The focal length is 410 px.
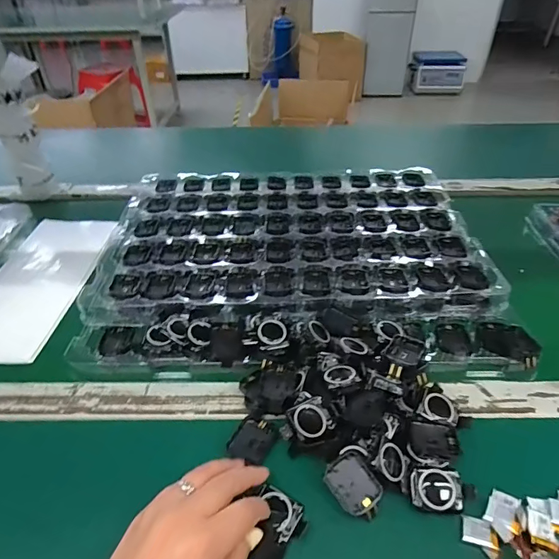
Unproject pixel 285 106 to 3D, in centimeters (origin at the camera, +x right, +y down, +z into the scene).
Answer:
(3.1, -89.1, 211.6)

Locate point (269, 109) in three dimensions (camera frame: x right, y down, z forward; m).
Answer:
(-0.046, -0.811, 1.959)

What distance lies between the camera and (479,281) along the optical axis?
492 millimetres

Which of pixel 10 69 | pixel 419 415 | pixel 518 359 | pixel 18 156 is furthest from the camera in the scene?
pixel 18 156

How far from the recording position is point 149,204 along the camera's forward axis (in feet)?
2.13

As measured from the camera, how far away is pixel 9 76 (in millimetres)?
626

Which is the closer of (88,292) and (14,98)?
(88,292)

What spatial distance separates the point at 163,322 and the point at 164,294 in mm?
46

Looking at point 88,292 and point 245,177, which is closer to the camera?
point 88,292

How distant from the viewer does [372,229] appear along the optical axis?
0.58 metres

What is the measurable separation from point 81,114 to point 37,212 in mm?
860

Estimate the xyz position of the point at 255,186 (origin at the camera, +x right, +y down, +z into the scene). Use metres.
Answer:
(-0.040, -0.156, 0.689)

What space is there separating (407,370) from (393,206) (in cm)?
31.6

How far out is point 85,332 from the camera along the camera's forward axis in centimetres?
46.6

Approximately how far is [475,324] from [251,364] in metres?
0.26

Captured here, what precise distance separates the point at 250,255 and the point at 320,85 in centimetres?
181.4

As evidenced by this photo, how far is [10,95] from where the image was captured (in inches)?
24.81

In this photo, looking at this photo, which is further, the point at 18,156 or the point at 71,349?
the point at 18,156

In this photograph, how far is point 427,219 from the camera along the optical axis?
0.60m

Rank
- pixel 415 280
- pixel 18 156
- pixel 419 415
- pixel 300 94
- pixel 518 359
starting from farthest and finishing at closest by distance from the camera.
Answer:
pixel 300 94, pixel 18 156, pixel 415 280, pixel 518 359, pixel 419 415

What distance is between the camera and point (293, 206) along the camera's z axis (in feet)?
2.08

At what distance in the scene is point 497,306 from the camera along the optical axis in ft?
1.59

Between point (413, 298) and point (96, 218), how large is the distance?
581mm
